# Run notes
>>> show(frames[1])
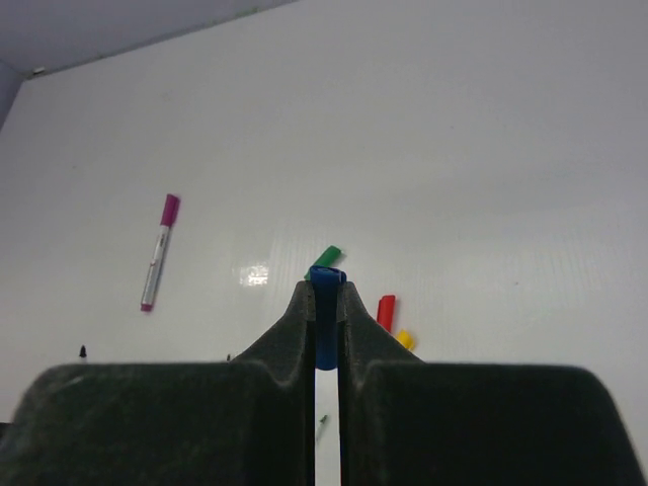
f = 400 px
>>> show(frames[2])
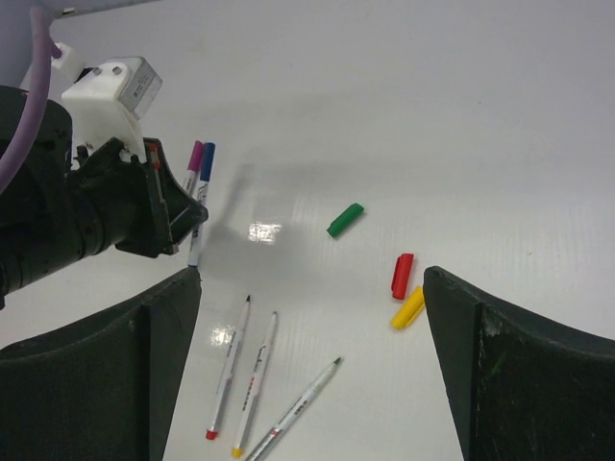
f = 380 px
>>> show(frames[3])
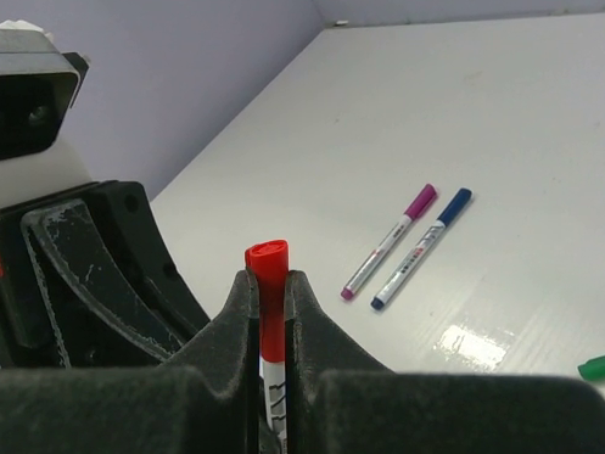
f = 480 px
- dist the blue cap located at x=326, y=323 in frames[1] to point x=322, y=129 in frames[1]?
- My estimate is 0.347 meters.
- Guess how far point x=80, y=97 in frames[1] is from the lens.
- Maybe 0.647 meters.
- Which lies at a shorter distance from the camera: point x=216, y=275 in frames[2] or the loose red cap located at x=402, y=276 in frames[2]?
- The loose red cap located at x=402, y=276 in frames[2] is closer to the camera.
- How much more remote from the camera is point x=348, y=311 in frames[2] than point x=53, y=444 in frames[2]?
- About 0.279 meters further away.
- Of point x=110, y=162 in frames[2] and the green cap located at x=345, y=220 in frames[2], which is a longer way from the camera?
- The green cap located at x=345, y=220 in frames[2].
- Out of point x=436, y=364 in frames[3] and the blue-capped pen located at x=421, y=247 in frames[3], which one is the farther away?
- The blue-capped pen located at x=421, y=247 in frames[3], I'd say.
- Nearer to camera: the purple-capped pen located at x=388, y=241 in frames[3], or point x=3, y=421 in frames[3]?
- Going with point x=3, y=421 in frames[3].
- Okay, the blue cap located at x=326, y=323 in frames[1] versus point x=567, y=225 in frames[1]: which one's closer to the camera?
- Should be the blue cap located at x=326, y=323 in frames[1].
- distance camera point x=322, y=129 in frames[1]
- Maybe 0.439 meters.
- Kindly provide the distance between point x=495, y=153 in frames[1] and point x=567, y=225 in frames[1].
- My estimate is 0.090 meters.
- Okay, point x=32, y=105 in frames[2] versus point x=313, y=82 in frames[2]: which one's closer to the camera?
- Point x=32, y=105 in frames[2] is closer to the camera.
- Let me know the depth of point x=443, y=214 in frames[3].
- I'd estimate 0.438 meters.
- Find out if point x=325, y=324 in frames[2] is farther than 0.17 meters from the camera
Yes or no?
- yes
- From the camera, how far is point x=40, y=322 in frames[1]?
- Maybe 0.486 meters.
